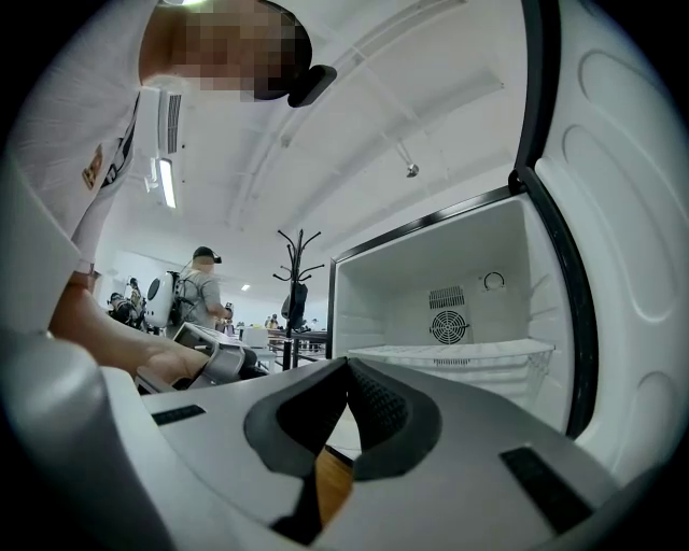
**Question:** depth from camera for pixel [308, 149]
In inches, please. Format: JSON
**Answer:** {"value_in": 81.1}

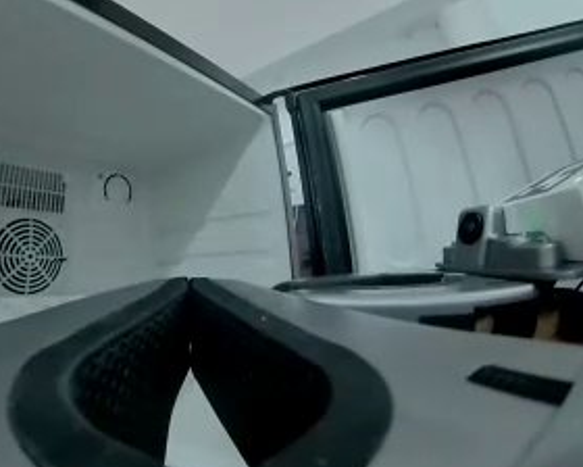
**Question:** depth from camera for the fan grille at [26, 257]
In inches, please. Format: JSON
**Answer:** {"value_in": 10.4}

